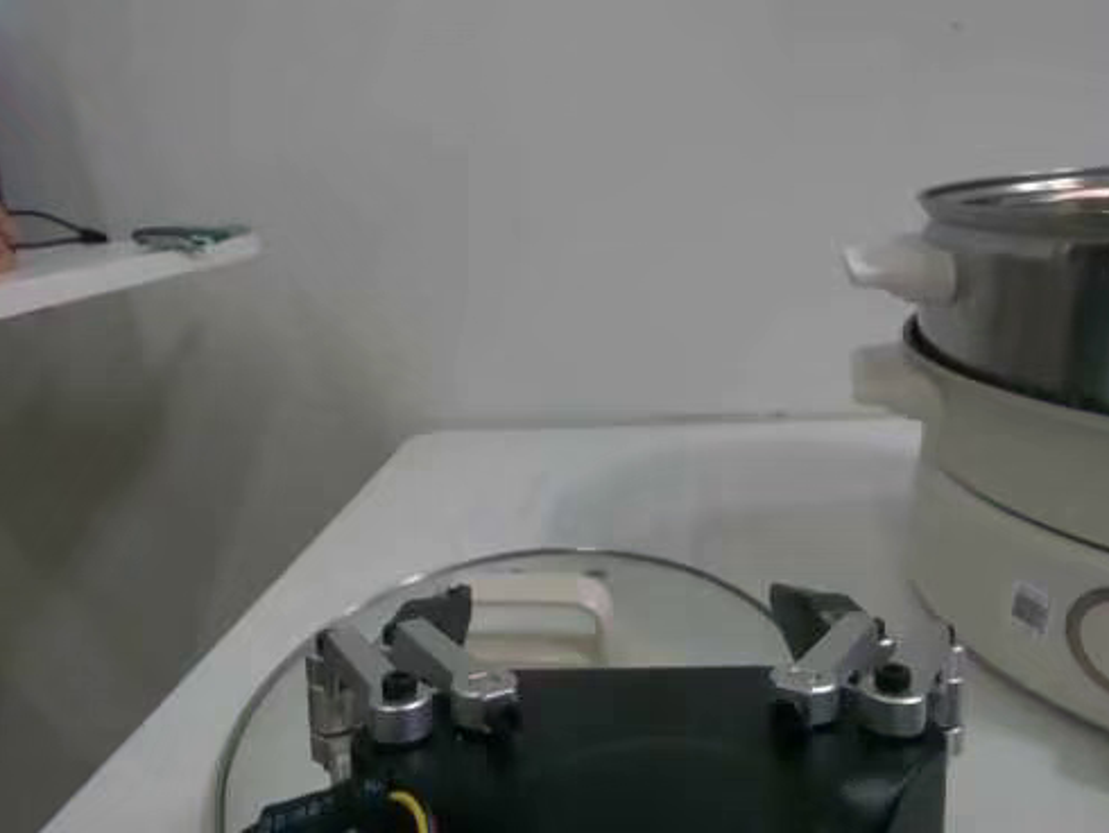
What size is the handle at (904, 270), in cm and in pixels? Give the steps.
Physical span ~ 4.6 cm
Edges: (847, 270), (953, 270)
Apparent span = 953 - 847 = 106 px
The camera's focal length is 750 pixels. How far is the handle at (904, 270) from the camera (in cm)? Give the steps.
Depth = focal length * physical span / apparent span = 750 * 4.6 / 106 = 32.5 cm
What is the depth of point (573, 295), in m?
0.694
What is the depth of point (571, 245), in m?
0.679
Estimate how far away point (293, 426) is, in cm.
77.2
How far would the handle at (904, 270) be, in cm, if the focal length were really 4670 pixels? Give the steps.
Depth = focal length * physical span / apparent span = 4670 * 4.6 / 106 = 202.7 cm
